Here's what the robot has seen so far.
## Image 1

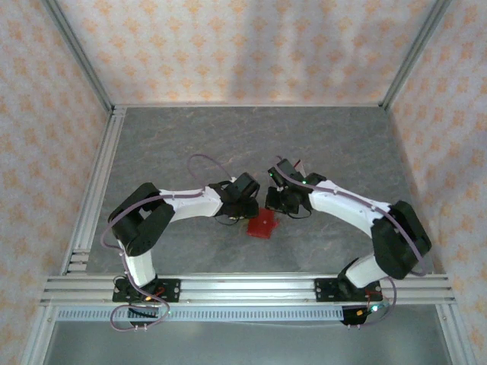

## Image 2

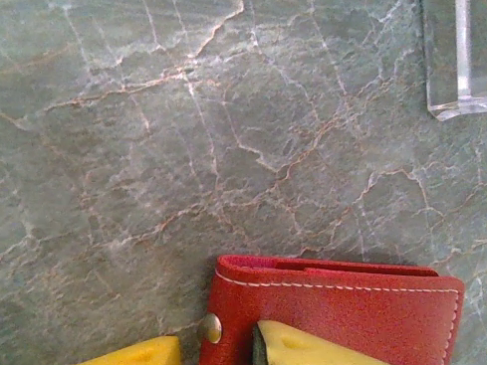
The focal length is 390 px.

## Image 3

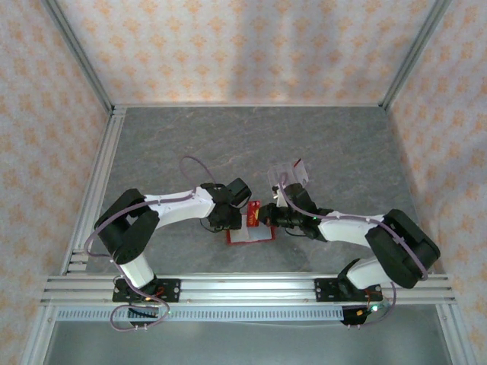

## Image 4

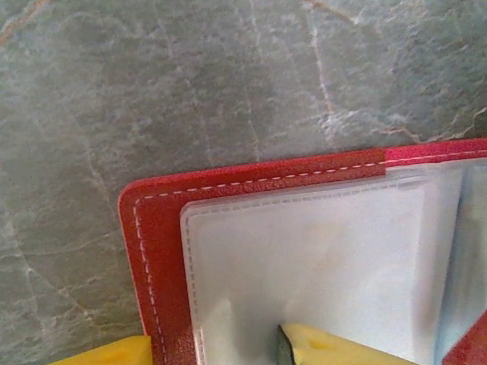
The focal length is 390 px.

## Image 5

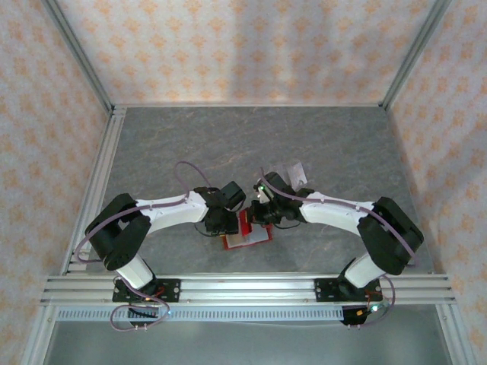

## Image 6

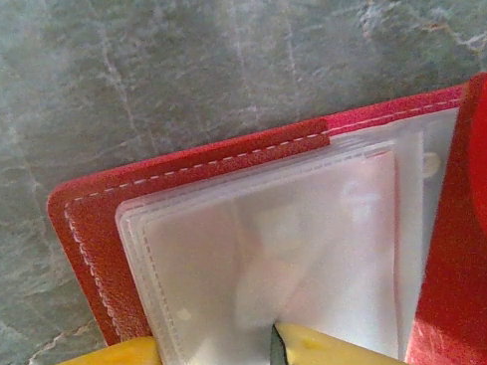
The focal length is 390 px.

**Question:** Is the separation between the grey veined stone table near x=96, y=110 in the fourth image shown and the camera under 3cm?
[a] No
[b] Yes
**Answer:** a

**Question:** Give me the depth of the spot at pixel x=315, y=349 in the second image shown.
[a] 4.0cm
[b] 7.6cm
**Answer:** b

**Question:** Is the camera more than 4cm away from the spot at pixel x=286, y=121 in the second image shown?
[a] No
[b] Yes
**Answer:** b

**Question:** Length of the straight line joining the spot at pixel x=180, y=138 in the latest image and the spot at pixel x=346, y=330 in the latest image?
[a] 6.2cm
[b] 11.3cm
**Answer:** a

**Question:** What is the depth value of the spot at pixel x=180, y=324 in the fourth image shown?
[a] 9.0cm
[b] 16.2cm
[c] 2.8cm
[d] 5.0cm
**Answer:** a

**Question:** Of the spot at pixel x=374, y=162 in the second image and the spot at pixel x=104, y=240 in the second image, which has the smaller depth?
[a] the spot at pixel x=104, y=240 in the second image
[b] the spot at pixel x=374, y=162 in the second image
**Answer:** a

